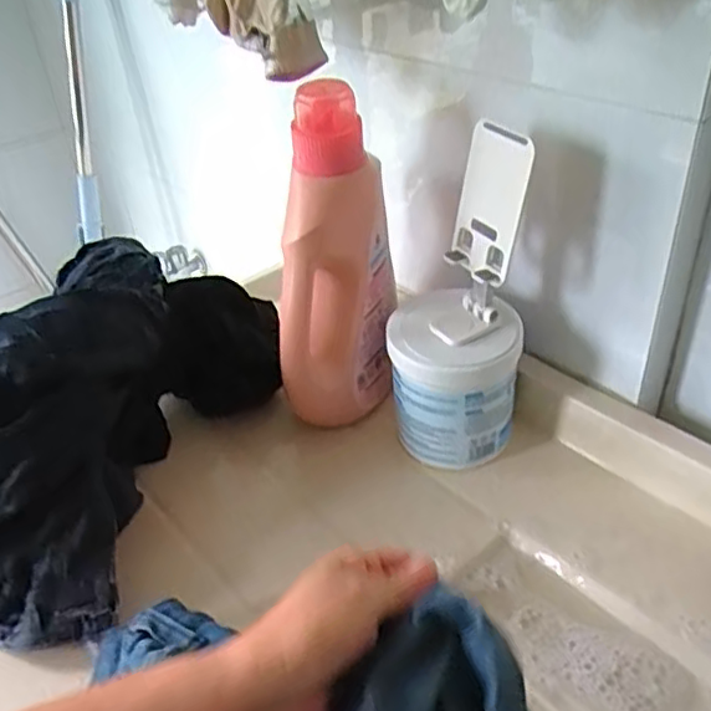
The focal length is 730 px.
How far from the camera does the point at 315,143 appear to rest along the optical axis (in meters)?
0.575

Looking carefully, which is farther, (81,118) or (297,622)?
(81,118)

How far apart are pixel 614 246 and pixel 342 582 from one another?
1.176 feet

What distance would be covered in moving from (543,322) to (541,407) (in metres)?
0.081

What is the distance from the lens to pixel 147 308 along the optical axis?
0.607 meters

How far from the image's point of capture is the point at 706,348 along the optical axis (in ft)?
1.955

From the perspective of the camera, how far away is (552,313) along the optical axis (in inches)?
25.44

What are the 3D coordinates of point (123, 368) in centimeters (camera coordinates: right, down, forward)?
(-18.4, 1.0, 57.6)

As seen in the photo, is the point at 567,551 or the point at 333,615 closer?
the point at 333,615

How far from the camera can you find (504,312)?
0.605 metres

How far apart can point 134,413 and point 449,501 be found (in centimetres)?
28.0

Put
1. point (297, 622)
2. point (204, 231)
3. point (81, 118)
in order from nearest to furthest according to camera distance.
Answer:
point (297, 622)
point (81, 118)
point (204, 231)

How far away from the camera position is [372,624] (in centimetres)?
36.3

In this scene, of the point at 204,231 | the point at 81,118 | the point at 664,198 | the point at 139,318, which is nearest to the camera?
the point at 664,198

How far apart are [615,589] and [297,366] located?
312 mm

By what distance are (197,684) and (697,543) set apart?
0.411 m

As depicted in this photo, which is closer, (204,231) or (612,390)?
(612,390)

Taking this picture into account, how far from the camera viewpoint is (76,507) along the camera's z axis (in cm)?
53.9

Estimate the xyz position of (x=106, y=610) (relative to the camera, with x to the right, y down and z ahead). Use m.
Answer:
(-0.182, 0.186, 0.529)

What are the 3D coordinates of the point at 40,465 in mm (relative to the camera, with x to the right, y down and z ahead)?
(-227, 79, 523)

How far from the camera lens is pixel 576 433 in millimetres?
642

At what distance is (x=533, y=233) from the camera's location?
2.033 ft

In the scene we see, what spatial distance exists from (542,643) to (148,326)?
0.402 metres
